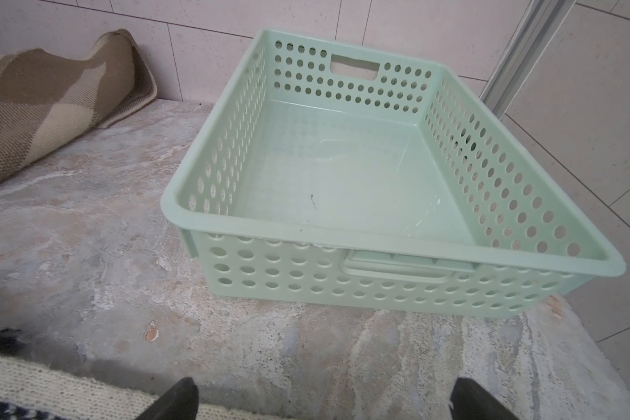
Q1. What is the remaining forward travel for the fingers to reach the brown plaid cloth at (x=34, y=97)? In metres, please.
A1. around 0.232 m

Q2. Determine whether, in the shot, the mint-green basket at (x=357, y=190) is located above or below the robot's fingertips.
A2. above

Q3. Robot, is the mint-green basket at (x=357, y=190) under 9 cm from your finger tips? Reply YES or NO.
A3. NO

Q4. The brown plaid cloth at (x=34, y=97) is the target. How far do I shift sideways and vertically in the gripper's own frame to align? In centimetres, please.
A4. left 30.0 cm / up 8.5 cm

